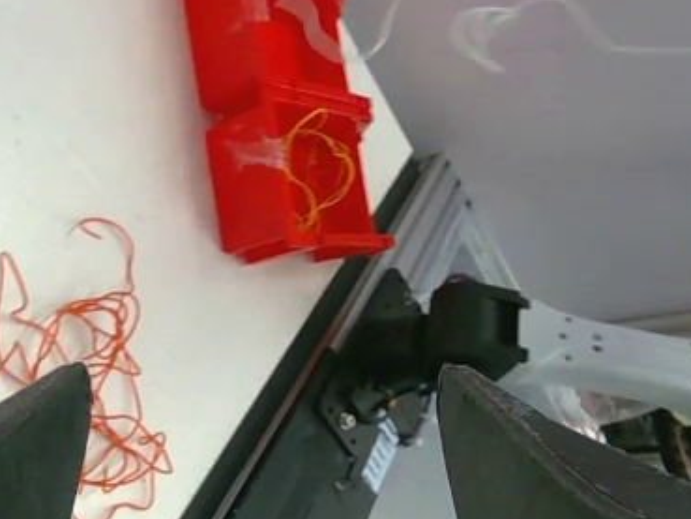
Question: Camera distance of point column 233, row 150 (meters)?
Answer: 0.562

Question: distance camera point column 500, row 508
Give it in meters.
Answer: 0.111

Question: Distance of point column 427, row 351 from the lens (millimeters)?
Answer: 612

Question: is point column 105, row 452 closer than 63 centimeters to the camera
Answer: yes

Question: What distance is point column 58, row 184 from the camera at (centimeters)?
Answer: 46.7

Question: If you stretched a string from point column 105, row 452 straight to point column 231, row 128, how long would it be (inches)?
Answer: 10.2

